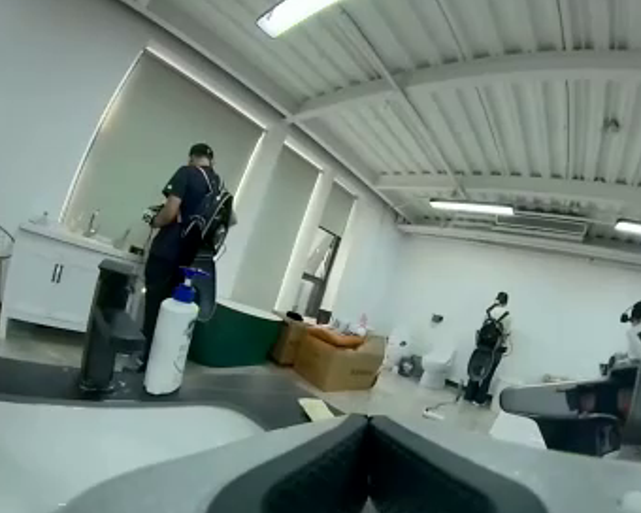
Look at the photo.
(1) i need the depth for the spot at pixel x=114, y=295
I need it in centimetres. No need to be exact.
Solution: 36 cm from the camera.
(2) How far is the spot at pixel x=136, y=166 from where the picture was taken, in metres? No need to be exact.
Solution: 2.51 m, roughly.
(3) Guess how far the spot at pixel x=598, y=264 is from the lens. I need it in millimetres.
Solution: Its depth is about 2955 mm.
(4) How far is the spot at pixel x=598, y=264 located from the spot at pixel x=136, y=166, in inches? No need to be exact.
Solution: They're about 229 in apart.
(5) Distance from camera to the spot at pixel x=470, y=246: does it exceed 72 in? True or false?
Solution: True.
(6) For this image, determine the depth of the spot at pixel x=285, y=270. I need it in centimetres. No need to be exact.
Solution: I'd estimate 396 cm.
